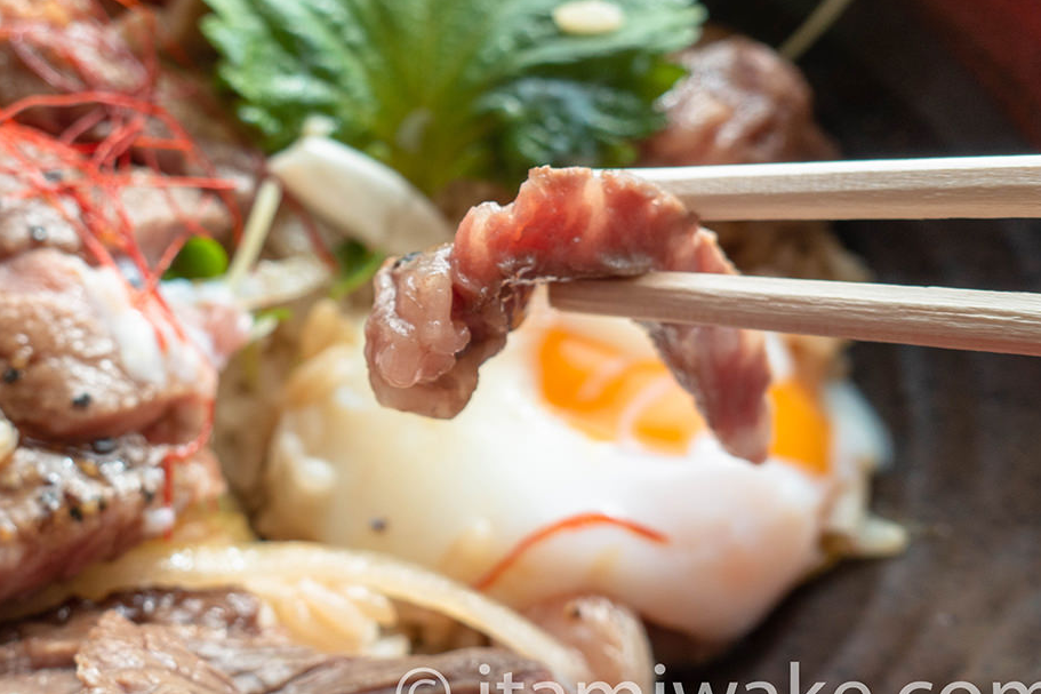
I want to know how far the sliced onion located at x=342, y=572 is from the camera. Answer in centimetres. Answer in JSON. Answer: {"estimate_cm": 15.2}
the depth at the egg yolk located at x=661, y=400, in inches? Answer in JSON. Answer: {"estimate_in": 6.6}
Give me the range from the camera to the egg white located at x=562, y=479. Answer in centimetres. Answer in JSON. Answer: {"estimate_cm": 16.2}
